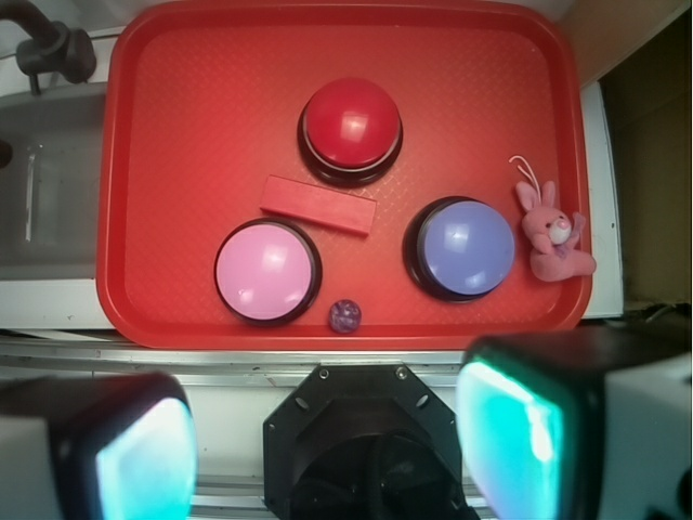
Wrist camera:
The vector from the spot at pixel column 207, row 86 to the red button seen at column 351, row 122 has a length of 14 centimeters.
The z-distance from the camera to the red button seen at column 351, row 122 is 26 centimeters.
The camera is separated from the tray seen at column 194, row 130 by 30 centimeters.
From where the picture was taken, the spot at pixel column 79, row 63 is about 28 centimeters away.
